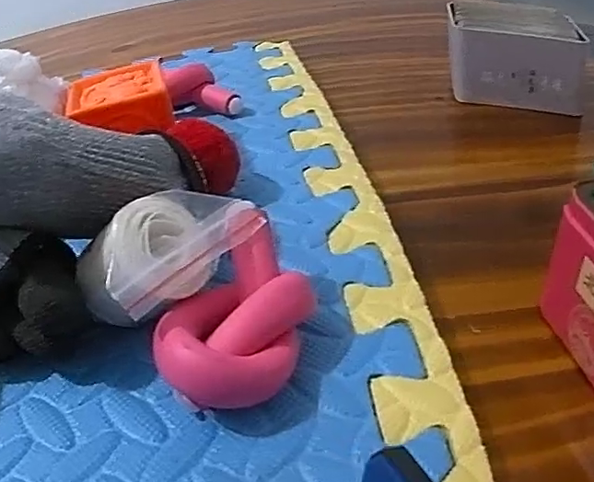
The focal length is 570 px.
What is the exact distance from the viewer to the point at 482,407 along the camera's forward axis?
20.3cm

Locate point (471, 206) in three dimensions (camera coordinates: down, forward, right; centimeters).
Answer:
(-2.0, 30.6, 9.8)

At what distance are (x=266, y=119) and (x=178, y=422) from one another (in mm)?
226

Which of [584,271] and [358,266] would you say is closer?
[584,271]

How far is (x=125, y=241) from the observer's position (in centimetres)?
17.6

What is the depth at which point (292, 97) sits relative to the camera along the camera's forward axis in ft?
1.239

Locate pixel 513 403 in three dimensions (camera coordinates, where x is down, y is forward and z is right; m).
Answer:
(0.059, 0.203, 0.087)

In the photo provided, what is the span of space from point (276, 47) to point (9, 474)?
0.404 m

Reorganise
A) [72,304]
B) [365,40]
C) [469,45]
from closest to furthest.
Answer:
[72,304]
[469,45]
[365,40]

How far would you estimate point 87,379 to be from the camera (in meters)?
0.189

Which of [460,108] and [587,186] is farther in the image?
[460,108]

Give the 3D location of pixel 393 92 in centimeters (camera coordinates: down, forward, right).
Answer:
(-11.5, 43.2, 8.0)

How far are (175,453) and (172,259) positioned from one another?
0.062m

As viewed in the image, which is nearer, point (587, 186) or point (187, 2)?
point (587, 186)

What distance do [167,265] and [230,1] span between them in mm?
639

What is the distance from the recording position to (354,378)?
188 mm

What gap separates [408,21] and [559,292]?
44.6cm

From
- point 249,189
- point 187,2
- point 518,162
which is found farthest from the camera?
point 187,2

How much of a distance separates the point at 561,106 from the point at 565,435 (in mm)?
284

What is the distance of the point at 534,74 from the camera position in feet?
1.265

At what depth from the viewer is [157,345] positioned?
16.9 centimetres

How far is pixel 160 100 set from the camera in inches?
10.54

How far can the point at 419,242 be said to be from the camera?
0.929 ft
